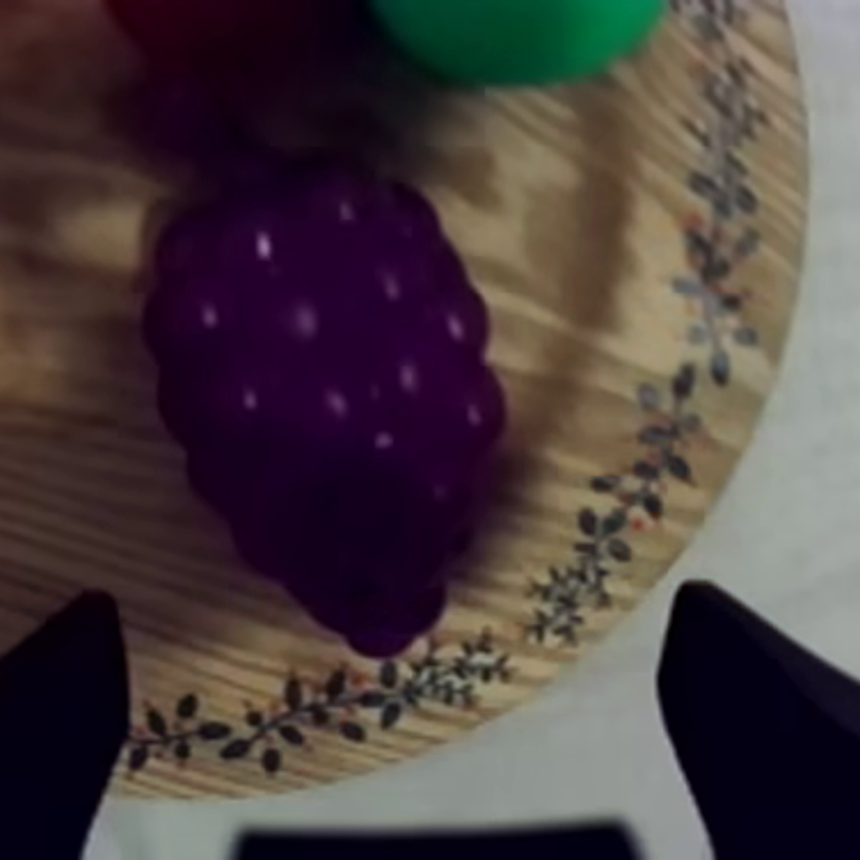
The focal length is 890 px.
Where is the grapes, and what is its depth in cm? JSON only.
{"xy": [328, 389], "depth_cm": 16.2}
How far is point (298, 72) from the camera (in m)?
0.192
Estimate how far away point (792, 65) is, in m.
0.192
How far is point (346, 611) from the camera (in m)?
0.192
